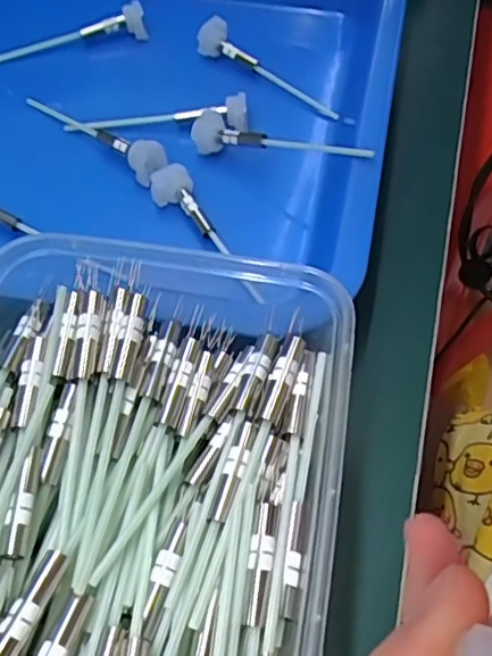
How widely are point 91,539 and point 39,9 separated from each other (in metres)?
0.353

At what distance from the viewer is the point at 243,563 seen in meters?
0.160

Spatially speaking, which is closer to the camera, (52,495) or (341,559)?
(52,495)

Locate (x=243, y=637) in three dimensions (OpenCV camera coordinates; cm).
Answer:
(0.0, 7.1, 15.4)

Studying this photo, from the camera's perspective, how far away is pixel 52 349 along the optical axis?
7.77 inches

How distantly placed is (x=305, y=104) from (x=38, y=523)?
244mm

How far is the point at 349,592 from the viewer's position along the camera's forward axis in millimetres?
218

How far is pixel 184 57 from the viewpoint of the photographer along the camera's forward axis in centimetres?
36.4

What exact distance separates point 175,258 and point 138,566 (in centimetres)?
9.1

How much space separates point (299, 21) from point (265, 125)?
77 millimetres

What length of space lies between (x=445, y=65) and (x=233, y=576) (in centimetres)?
31.1

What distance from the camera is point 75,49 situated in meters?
0.374

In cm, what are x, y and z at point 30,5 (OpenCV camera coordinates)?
(-12.9, -19.3, 40.9)

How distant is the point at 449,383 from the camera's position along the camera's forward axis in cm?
101.7

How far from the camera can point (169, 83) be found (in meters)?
0.376

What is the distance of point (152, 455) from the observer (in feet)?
0.607

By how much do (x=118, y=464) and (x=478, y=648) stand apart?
11.7cm

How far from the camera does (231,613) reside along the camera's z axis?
156 millimetres

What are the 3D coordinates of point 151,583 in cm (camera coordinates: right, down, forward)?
(-2.3, 6.3, 16.5)

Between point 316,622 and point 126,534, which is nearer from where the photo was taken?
point 316,622

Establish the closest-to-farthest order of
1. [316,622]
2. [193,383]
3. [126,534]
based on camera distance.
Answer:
[316,622]
[126,534]
[193,383]

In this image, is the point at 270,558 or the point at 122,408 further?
the point at 122,408

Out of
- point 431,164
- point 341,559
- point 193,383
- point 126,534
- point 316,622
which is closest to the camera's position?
point 316,622
